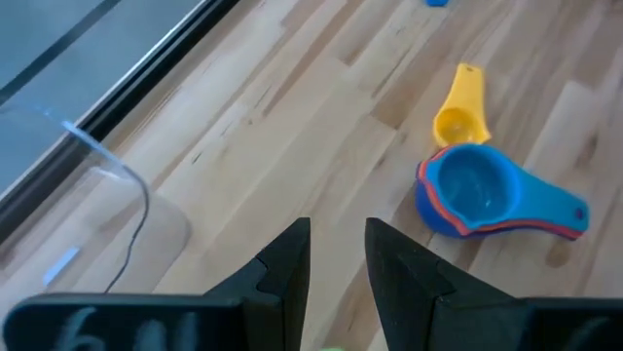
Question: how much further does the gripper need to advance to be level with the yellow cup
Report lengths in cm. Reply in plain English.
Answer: To be level with the yellow cup, the gripper must still advance 24.7cm.

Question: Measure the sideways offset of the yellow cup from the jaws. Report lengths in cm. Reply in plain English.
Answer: The side-to-side move that centers the gripper on the yellow cup is 14.9cm right.

